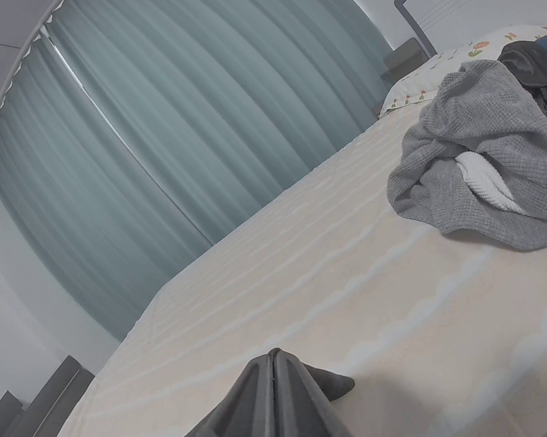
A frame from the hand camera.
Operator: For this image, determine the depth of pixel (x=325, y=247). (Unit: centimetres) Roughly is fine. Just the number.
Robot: 32
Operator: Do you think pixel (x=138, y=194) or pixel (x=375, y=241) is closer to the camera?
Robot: pixel (x=375, y=241)
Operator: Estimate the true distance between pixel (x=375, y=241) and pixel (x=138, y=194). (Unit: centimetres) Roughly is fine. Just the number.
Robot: 152
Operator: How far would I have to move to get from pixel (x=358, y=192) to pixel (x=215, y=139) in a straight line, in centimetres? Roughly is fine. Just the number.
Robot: 108
